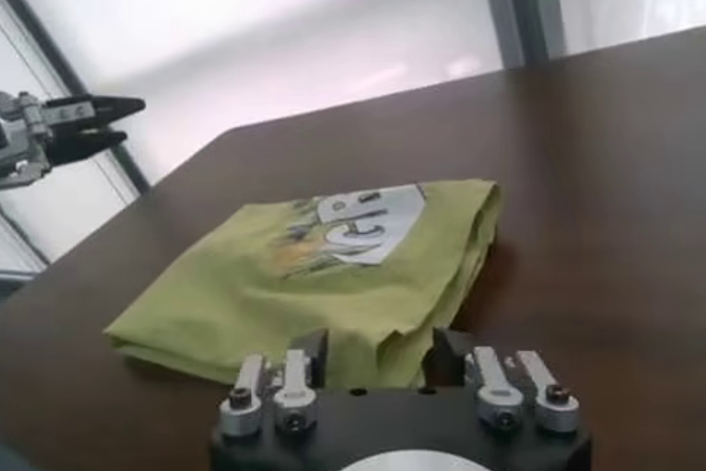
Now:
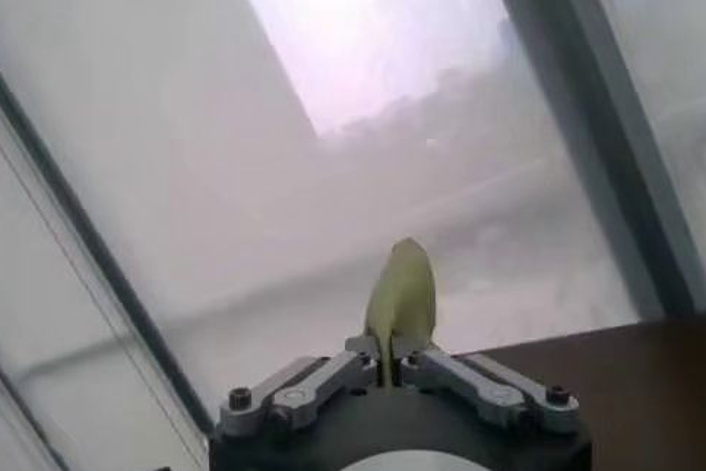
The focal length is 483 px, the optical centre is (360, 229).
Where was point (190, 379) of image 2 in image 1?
[128, 148]
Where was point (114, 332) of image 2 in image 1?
[50, 99]
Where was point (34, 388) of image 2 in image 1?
out of view
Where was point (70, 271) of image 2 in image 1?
out of view
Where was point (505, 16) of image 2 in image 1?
out of view
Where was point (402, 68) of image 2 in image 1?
out of view
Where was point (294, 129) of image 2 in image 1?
out of view
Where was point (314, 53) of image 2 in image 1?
out of view
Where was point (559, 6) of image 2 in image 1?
out of view
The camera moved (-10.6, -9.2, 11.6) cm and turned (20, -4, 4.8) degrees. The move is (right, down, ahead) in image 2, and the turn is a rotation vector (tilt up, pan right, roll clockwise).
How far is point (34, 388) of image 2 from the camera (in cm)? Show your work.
Same point in image 1: out of view, so can't triangulate
Depth: about 168.4 cm
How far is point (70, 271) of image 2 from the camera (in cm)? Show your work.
Same point in image 1: out of view, so can't triangulate
Depth: about 133.5 cm
